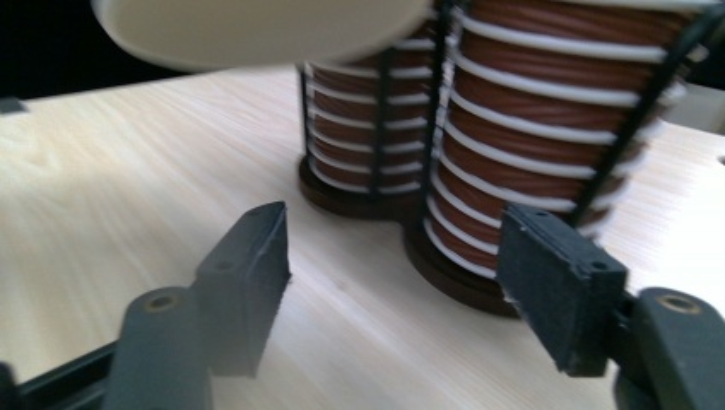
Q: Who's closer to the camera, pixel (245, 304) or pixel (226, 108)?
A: pixel (245, 304)
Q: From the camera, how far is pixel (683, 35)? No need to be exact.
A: around 4 in
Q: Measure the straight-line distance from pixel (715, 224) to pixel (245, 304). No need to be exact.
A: around 12 in
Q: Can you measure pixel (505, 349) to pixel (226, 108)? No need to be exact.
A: around 14 in
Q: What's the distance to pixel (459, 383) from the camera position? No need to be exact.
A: around 6 in
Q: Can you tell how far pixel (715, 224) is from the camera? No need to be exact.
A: around 10 in
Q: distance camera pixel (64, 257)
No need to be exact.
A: around 8 in
